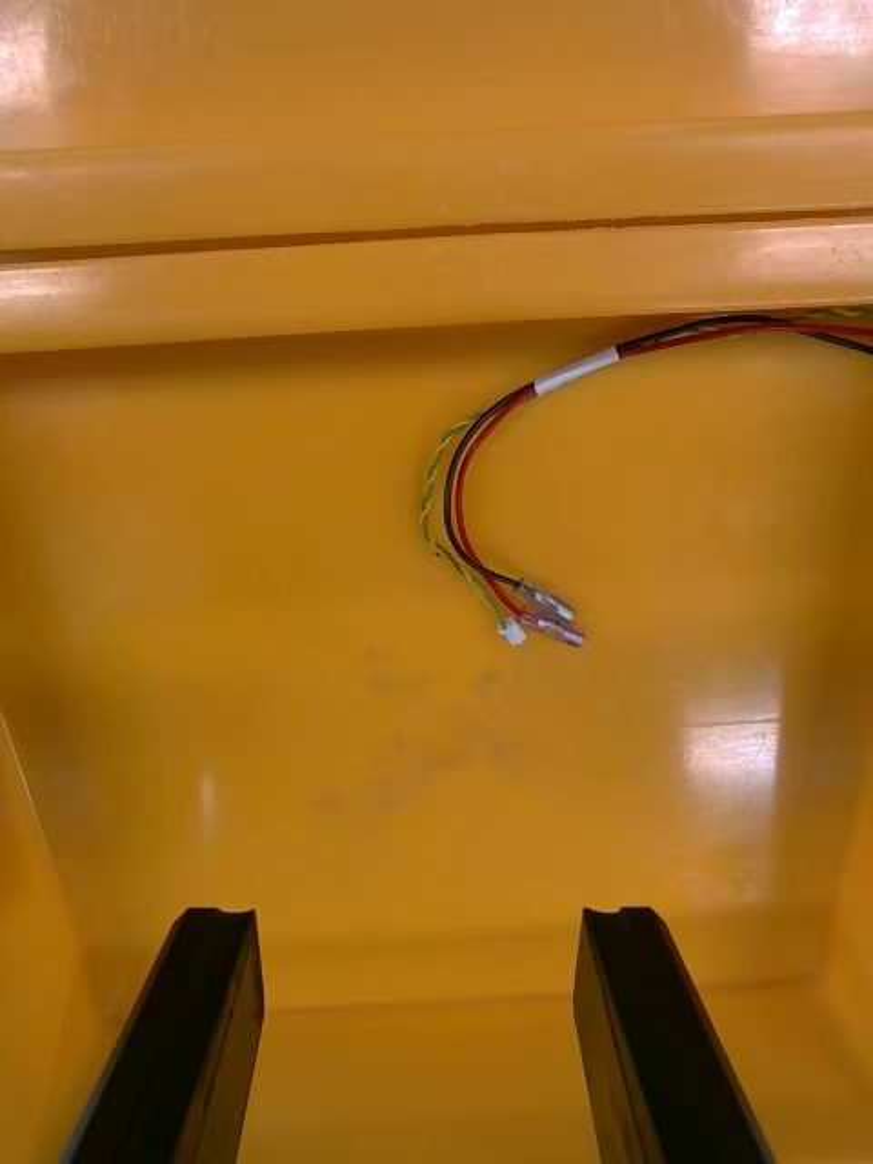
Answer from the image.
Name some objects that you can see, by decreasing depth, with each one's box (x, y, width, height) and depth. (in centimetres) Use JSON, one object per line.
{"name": "red and black cable", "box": [444, 315, 429, 305], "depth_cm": 22.4}
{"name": "yellow plastic bin", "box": [0, 0, 873, 1164], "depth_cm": 12.8}

